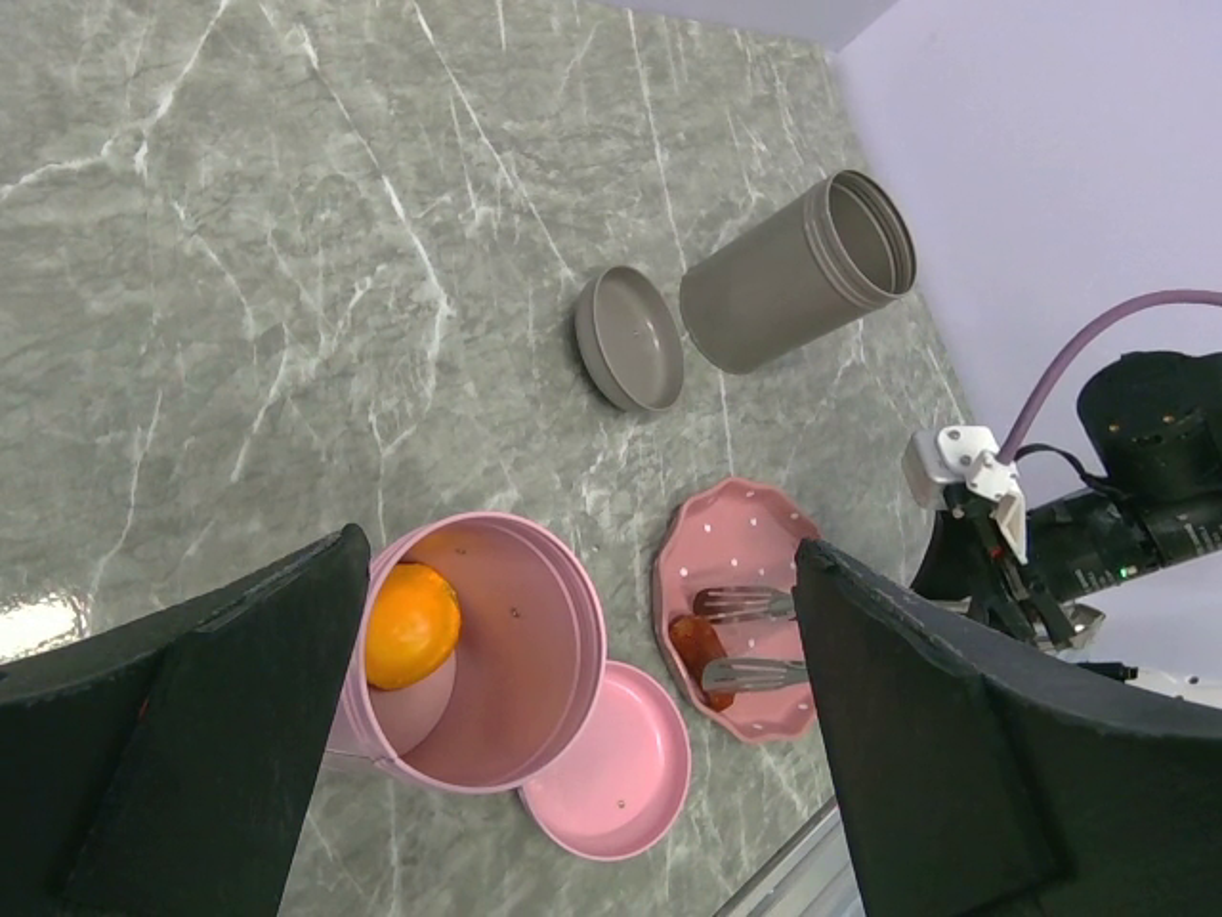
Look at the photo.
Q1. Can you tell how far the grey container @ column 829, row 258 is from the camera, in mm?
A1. About 516 millimeters.

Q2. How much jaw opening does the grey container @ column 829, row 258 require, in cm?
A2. About 9.3 centimeters.

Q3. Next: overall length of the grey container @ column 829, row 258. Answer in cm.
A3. About 18.4 centimeters.

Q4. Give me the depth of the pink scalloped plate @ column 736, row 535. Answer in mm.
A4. About 584 millimeters.

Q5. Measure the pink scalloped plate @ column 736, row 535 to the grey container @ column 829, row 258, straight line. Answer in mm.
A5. About 216 millimeters.

